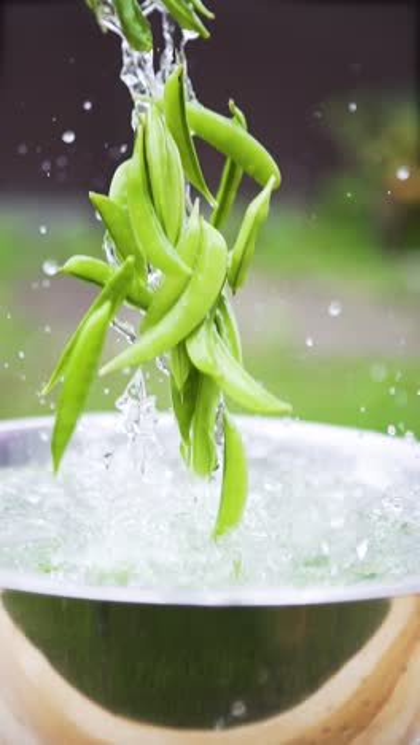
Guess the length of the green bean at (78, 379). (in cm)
7.0 cm
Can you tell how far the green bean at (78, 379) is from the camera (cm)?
86.8 cm
